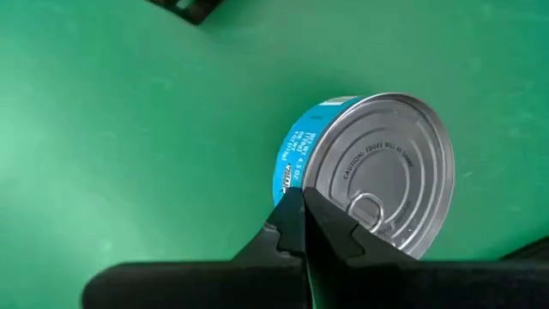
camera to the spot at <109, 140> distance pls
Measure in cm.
18.4 cm.
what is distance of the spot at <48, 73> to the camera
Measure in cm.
17.6 cm.
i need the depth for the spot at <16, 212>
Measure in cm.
20.5 cm.
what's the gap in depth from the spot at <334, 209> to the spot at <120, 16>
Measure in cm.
7.9 cm.
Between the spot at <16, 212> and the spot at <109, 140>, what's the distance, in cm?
9.9 cm.
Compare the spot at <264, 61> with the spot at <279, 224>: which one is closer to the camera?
The spot at <279, 224>.
